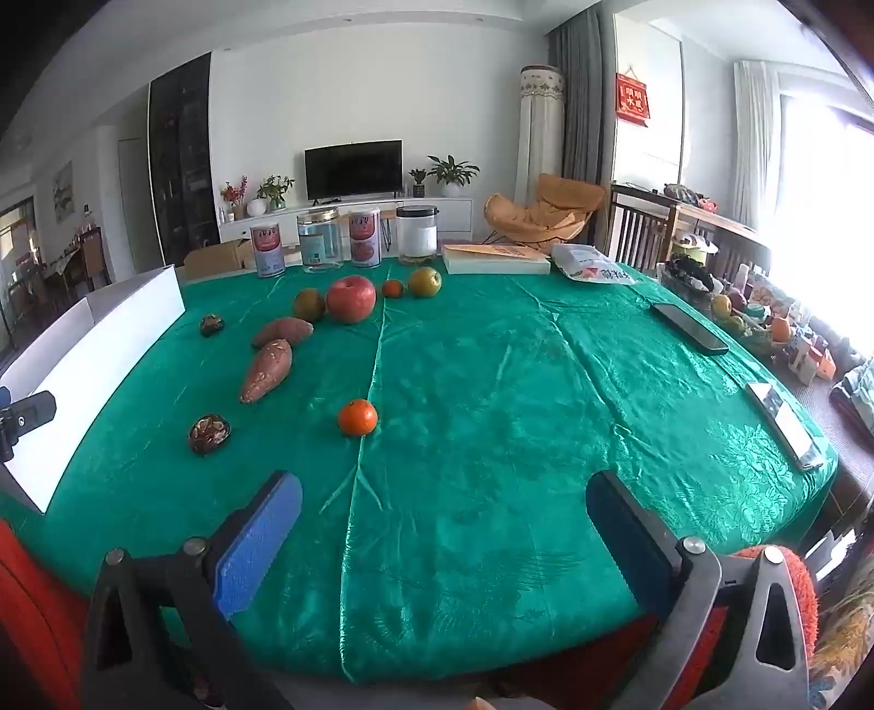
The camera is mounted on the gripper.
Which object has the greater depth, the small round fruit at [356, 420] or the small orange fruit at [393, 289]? The small orange fruit.
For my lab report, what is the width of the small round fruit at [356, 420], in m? ~0.034m.
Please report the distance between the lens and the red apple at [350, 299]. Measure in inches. ~16.5in.
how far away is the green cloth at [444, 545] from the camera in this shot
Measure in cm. ~19.8cm.
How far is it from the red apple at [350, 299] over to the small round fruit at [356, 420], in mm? ~209mm.
